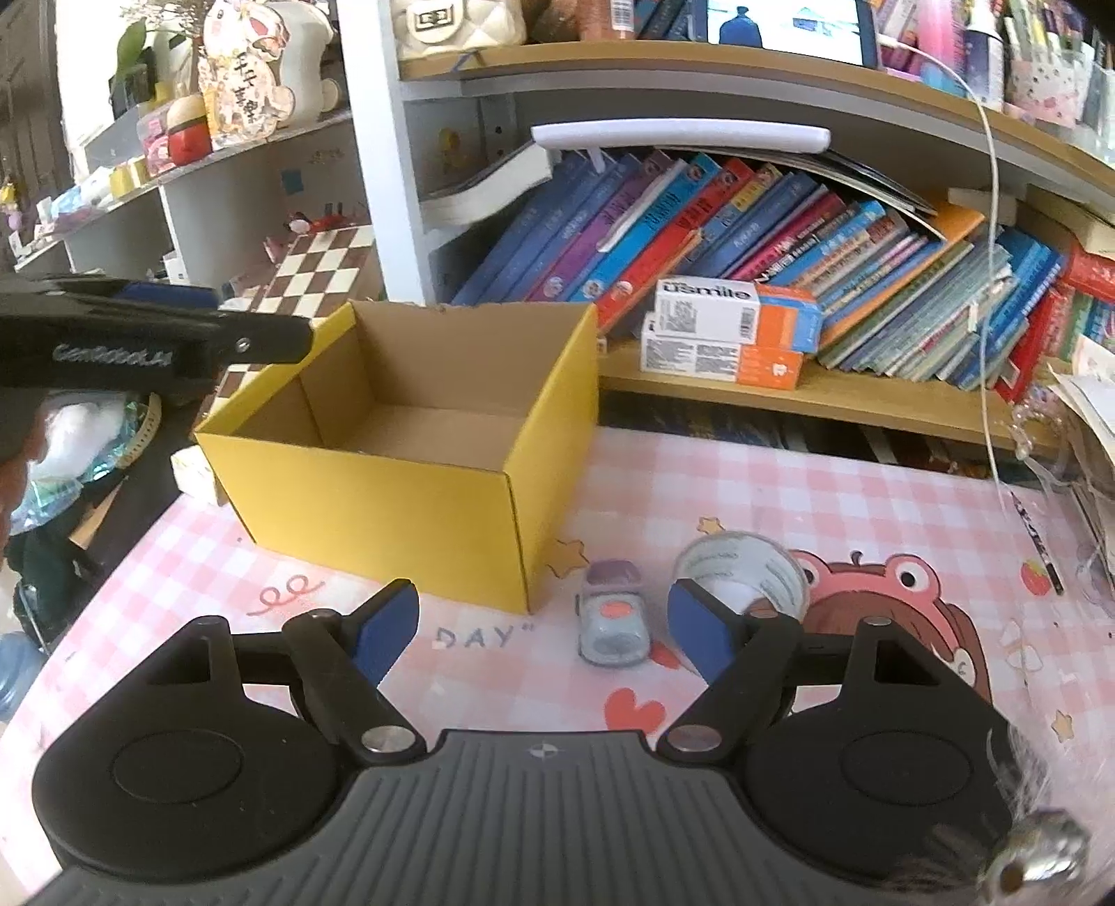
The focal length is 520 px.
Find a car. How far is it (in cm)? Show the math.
Position in the image: (610, 599)
Edge pixels: (578, 616), (644, 611)
Size in the image = √((644 - 578)² + (616 - 611)²) = 66 px
True size ≈ 3.7 cm
Depth = focal length · true size / size in the image = 520 · 3.7 / 66 = 29.2 cm
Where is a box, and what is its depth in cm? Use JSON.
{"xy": [486, 394], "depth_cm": 48.1}
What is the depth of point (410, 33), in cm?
30.4
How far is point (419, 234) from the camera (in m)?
0.414
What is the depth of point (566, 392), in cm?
34.0
